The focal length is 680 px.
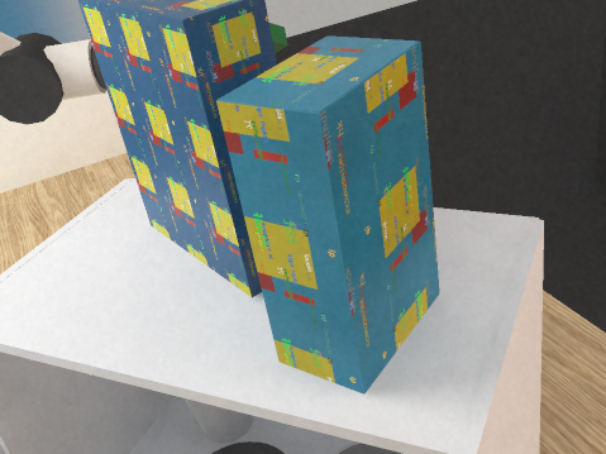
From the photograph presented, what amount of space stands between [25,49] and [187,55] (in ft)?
1.178

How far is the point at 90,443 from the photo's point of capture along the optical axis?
67.6 centimetres

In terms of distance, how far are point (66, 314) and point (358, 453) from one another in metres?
0.271

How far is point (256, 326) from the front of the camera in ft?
1.510

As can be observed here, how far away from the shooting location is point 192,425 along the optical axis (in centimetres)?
74.8

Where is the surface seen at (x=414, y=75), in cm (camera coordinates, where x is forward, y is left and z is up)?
(36.6, -6.1, 8.3)

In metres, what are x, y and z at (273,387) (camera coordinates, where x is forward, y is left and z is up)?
(0.410, 0.017, -0.096)

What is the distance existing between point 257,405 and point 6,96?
45.4cm

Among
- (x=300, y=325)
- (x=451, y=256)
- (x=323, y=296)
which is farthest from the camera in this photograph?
(x=451, y=256)

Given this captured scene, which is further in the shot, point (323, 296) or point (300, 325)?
point (300, 325)

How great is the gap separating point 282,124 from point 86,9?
252mm

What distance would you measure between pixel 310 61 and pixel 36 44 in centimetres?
44.6

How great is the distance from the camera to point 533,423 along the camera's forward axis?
57.2 cm

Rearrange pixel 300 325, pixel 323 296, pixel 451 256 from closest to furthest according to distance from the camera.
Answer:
1. pixel 323 296
2. pixel 300 325
3. pixel 451 256

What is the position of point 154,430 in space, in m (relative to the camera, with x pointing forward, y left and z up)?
(0.752, 0.160, -0.220)

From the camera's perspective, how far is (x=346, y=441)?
69.4 cm

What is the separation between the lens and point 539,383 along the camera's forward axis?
589 millimetres

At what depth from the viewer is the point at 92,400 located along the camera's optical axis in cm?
67.2

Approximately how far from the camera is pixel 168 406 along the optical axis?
778 millimetres

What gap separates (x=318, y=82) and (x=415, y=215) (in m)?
0.112

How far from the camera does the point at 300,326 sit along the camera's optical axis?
1.292 feet

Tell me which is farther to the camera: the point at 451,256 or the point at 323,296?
the point at 451,256
